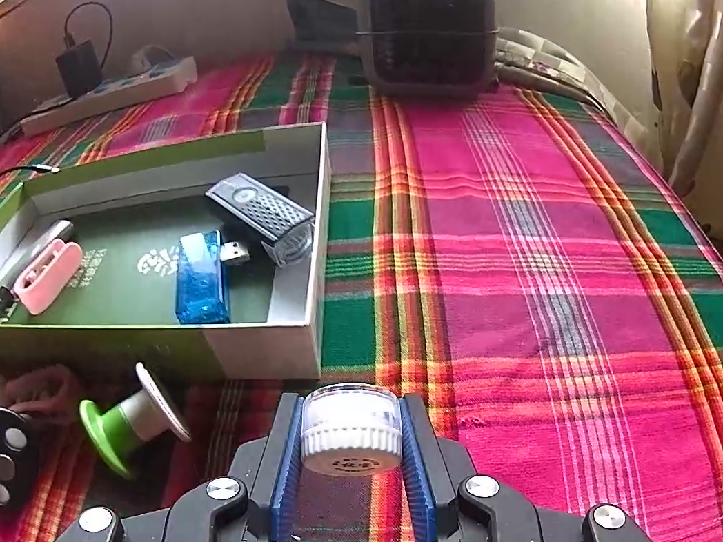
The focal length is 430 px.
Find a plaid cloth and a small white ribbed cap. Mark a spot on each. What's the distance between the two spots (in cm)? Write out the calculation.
Plaid cloth: pixel (515, 272), depth ≈ 19.5 cm
Small white ribbed cap: pixel (350, 421), depth ≈ 10.3 cm
Gap in the image plane ≈ 9.2 cm
Depth gap = 19.5 - 10.3 = 9.2 cm
Straight-line distance = sqrt(gap in the image plane^2 + depth gap^2) = sqrt(9.2^2 + 9.2^2) = 13.0 cm
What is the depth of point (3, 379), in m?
0.16
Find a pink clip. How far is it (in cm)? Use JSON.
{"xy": [44, 278], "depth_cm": 19.3}
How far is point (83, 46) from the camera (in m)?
0.39
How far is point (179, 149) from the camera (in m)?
0.24
